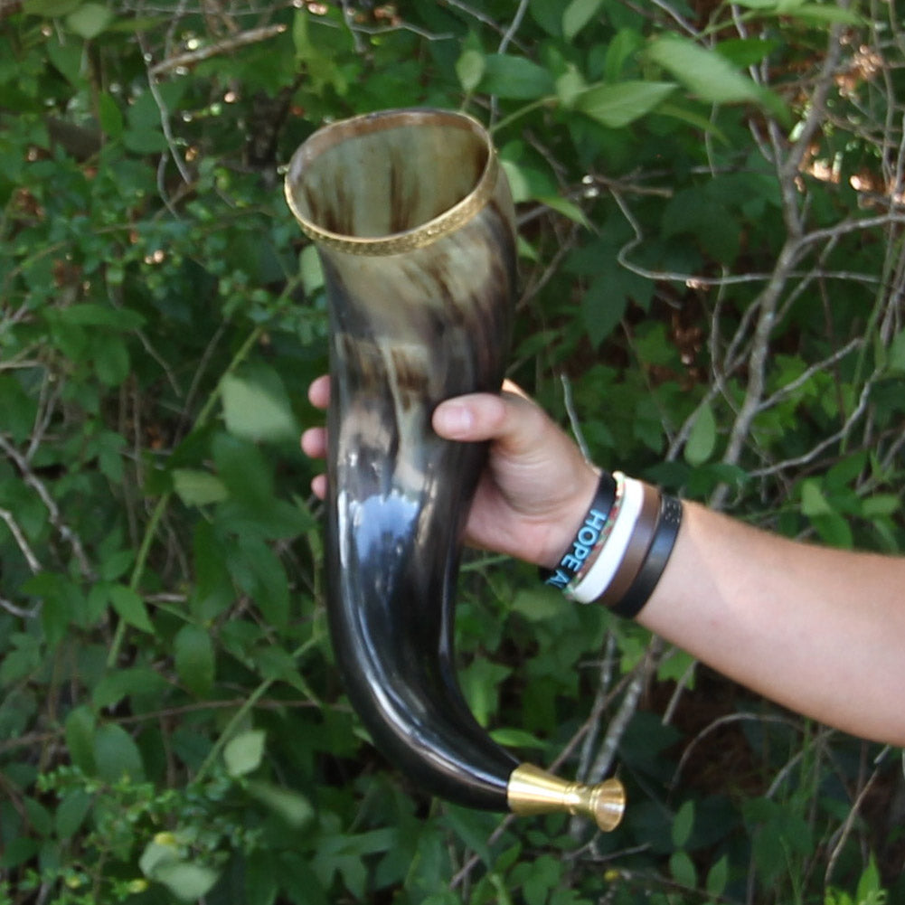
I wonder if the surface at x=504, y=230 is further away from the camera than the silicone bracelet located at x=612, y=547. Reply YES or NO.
NO

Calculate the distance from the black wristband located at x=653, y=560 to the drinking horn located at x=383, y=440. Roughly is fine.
183 mm

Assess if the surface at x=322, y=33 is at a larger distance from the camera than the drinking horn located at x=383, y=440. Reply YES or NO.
YES

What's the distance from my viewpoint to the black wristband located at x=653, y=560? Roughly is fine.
888 mm

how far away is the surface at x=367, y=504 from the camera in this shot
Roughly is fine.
785 mm

